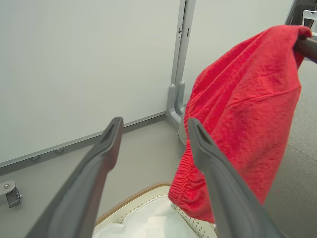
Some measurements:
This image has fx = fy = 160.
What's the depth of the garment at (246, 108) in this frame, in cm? Roughly 16.0 centimetres
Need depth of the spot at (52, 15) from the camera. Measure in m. Roughly 0.462 metres
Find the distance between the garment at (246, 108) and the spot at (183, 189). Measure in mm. Roughly 114 millimetres
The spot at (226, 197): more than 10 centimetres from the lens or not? No
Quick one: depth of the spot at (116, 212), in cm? Roughly 41.8 centimetres
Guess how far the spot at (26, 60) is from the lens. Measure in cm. Roughly 47.7 centimetres
